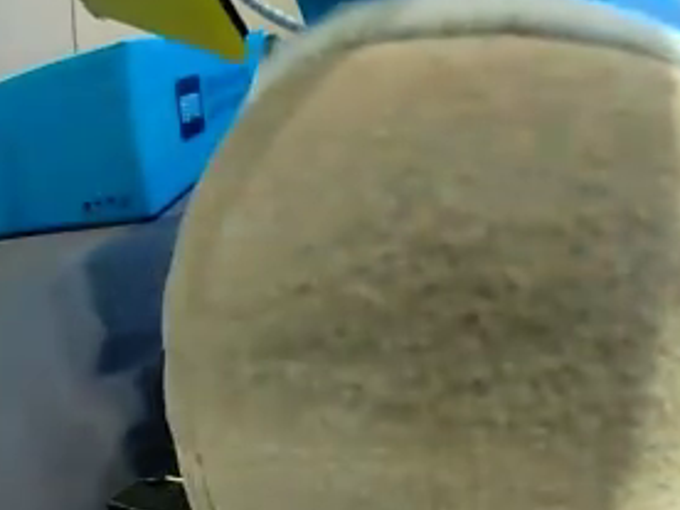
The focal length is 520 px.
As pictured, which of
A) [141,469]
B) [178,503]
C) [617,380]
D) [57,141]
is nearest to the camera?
[617,380]

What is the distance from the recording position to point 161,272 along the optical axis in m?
0.31

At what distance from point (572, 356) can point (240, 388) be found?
0.03 meters

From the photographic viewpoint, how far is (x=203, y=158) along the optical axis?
0.50 meters

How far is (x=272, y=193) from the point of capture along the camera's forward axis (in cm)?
4.8

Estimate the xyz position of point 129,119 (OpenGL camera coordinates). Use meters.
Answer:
(-0.168, 0.100, -0.372)

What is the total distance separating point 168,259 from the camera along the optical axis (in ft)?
1.07

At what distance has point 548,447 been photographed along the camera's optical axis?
0.04 m

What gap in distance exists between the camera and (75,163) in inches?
15.42

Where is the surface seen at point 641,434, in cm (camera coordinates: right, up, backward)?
(2.7, -1.7, -4.0)

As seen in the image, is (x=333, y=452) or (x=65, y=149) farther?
(x=65, y=149)

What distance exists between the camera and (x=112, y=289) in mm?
298

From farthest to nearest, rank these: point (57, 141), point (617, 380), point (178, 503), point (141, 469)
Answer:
point (57, 141) → point (141, 469) → point (178, 503) → point (617, 380)

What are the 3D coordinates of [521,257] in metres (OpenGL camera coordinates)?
(0.015, 0.000, -0.041)

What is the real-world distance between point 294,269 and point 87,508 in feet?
0.50

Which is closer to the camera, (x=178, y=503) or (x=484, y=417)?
(x=484, y=417)

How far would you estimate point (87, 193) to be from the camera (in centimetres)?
40.1

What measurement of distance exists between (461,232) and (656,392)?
23 mm

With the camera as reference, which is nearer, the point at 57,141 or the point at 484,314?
the point at 484,314

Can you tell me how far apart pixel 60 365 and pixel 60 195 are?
0.758ft

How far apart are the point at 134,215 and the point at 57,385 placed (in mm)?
213

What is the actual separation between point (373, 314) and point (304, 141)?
0.02 metres

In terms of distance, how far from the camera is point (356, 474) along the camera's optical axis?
4.7cm
